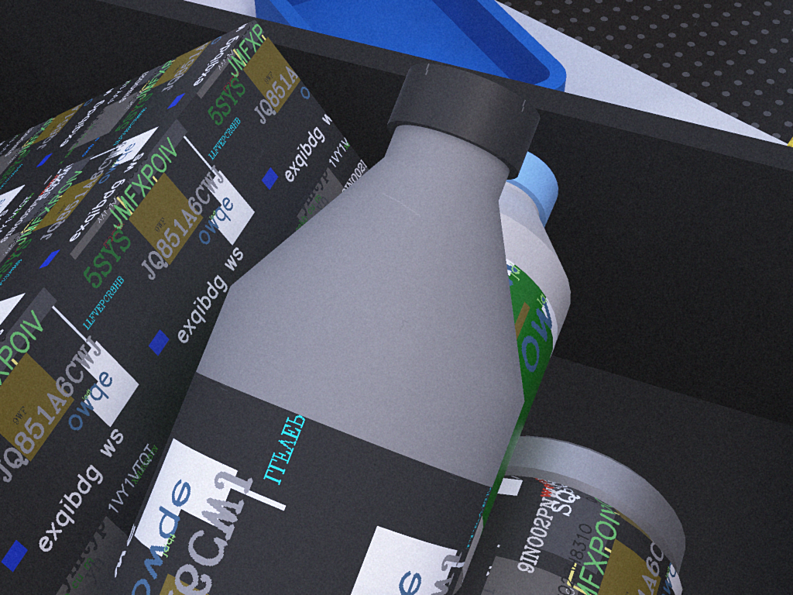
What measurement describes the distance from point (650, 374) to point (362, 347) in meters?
0.26

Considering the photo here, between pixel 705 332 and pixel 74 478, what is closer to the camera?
pixel 74 478

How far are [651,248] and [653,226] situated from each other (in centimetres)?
1.0

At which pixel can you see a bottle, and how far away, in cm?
(355,378), 22.5 cm

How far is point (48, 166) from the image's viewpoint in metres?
0.39

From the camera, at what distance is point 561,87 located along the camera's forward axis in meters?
0.55

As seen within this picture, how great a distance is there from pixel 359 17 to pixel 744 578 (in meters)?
0.34

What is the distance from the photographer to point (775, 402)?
44.8 centimetres

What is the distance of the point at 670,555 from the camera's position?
35.4 centimetres

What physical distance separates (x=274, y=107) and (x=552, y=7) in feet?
5.33

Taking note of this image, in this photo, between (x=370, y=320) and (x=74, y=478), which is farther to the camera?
(x=74, y=478)

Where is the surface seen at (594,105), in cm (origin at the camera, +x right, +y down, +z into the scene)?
(6.3, -6.1, 39.3)

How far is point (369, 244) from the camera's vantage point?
237 millimetres

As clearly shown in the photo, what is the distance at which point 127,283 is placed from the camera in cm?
31.9

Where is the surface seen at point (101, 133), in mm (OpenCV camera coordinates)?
(-92, -51, 382)

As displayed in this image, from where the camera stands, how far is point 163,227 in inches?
13.06

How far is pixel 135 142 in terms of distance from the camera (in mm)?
350
